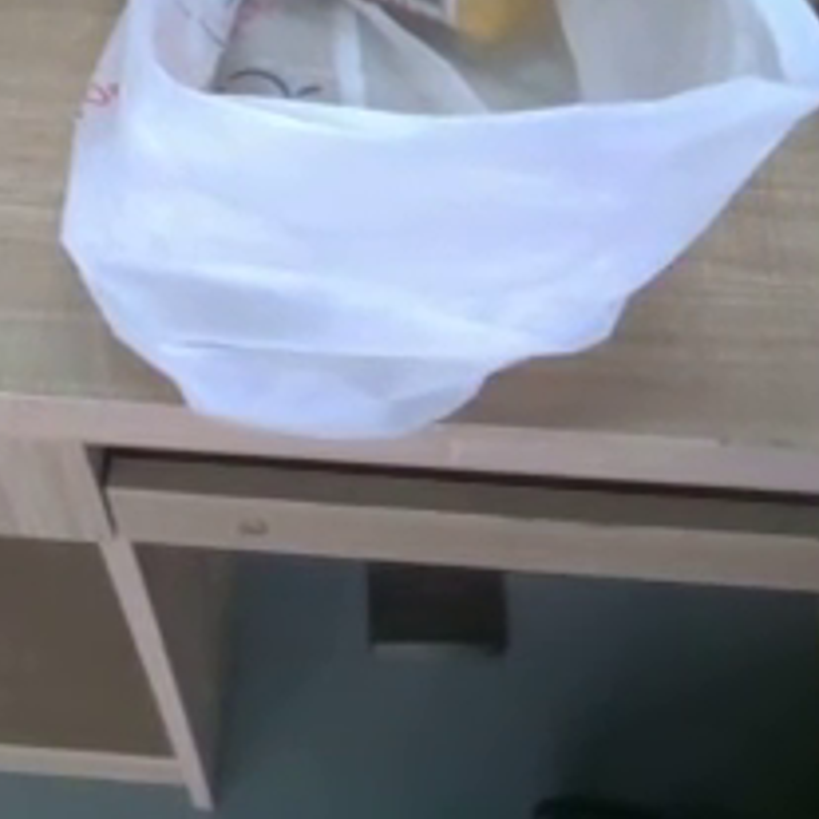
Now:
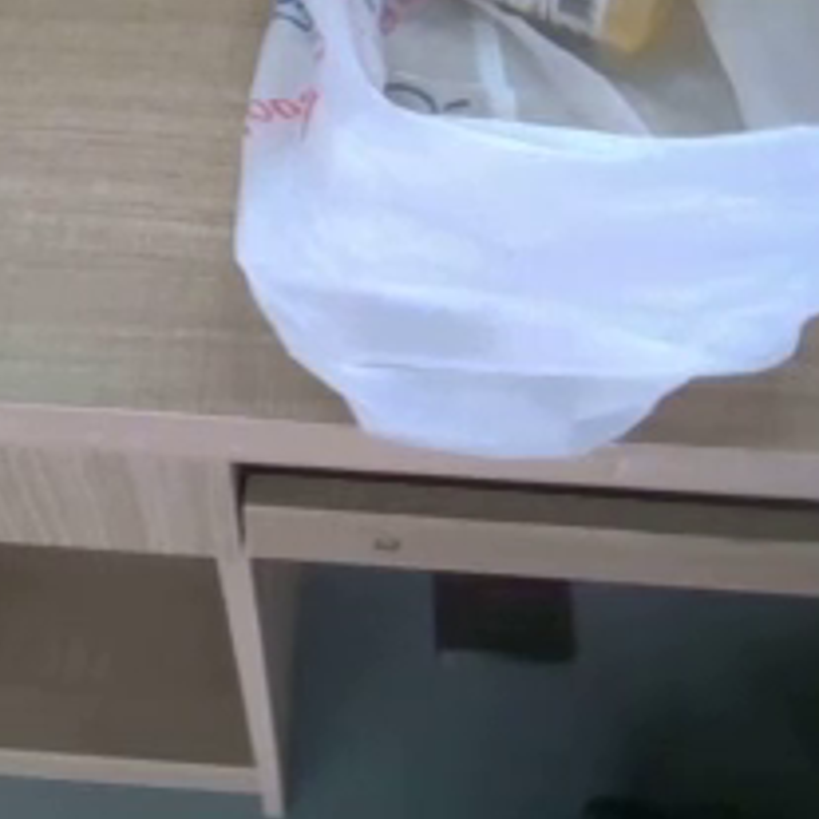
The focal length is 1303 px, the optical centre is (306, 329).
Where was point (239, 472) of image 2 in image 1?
[98, 455]
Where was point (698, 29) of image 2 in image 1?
[551, 15]
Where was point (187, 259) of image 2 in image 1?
[34, 242]
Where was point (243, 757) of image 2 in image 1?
[161, 748]
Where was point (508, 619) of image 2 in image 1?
[441, 612]
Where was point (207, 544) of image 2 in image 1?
[77, 527]
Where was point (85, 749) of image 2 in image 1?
[9, 739]
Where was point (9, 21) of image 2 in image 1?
out of view
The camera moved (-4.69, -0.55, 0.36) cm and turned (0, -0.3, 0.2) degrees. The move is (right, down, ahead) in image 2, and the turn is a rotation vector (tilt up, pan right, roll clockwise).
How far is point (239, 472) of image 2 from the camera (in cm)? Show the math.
Same point in image 1: (98, 455)
Lens distortion: small
With the camera's turn undone = (98, 455) rotated by (0, 0.3, -0.2) degrees = (105, 456)
Disparity in x = 105 − 239 = -134 px
Pixels from centre = 105 − 306 = -201 px
Depth = (focal length × move right − pixels from centre × move ahead) / disparity = (1303 × (-4.69) − (-201) × 0.36) / (-134) = (-6111.07 − (-72.36)) / (-134) = -6038.71 / (-134) = 45.1 cm
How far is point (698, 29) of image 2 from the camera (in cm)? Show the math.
Same point in image 1: (551, 15)
Lens distortion: small
With the camera's turn undone = (551, 15) rotated by (0, 0.3, -0.2) degrees = (557, 14)
Disparity in x = 557 − 698 = -141 px
Pixels from centre = 557 − 306 = 251 px
Depth = (focal length × move right − pixels from centre × move ahead) / disparity = (1303 × (-4.69) − 251 × 0.36) / (-141) = (-6111.07 − 90.36) / (-141) = -6201.43 / (-141) = 44.0 cm
